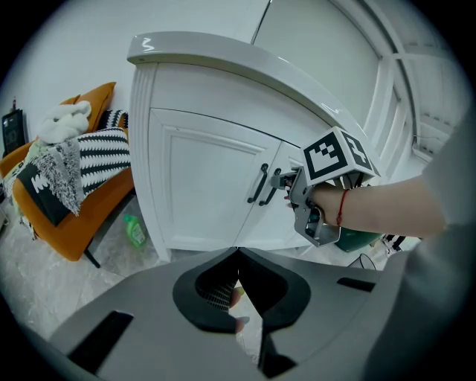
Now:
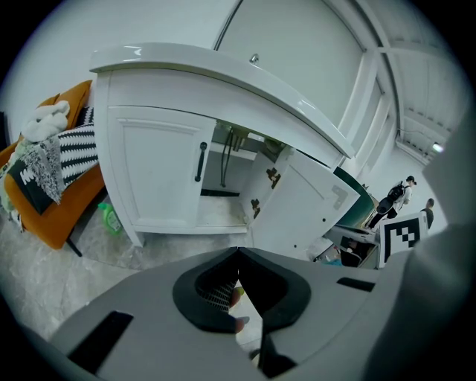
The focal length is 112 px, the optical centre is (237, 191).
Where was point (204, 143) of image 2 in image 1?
[266, 165]
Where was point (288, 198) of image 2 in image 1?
hidden
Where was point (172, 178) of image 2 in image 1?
[223, 198]
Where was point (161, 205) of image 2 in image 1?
[204, 224]
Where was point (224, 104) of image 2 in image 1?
[291, 125]
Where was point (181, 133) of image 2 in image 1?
[242, 152]
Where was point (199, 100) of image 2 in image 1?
[268, 118]
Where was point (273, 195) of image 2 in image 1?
hidden
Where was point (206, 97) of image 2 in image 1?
[275, 116]
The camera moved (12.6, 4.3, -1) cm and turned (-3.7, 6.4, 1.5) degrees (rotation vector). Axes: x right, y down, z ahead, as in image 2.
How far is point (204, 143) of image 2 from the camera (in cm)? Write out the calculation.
In image 1: (266, 165)
Lens distortion: small
With the camera's turn undone = (266, 165) rotated by (3.7, -6.4, -1.5) degrees = (253, 157)
Shift in x = 253 − 204 = 49 px
Pixels from centre = 253 − 237 = 16 px
Depth = (focal length × move right − pixels from centre × move ahead) ÷ shift = (112 × 12.6 − 16 × (-1)) ÷ 49 = (1411.2 − (-16)) ÷ 49 = 1427.2 ÷ 49 = 29.1 cm
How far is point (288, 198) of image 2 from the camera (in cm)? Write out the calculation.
In image 1: hidden, so can't triangulate
Depth ≈ 36.9 cm
